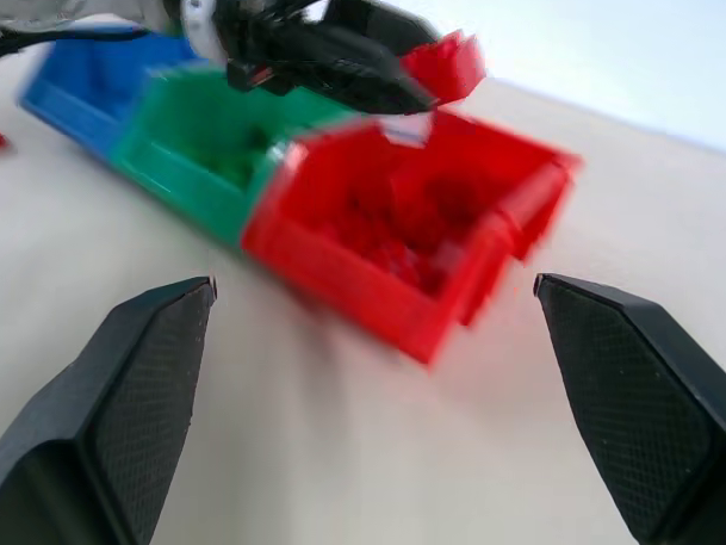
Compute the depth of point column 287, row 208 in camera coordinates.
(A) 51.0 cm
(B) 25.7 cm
B
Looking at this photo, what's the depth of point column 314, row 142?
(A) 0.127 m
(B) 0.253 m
B
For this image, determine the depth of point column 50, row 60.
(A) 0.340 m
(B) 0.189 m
A
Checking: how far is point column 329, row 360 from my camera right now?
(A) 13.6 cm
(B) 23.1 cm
B
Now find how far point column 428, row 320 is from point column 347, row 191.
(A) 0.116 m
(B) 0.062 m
A
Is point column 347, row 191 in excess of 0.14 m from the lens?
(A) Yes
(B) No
A
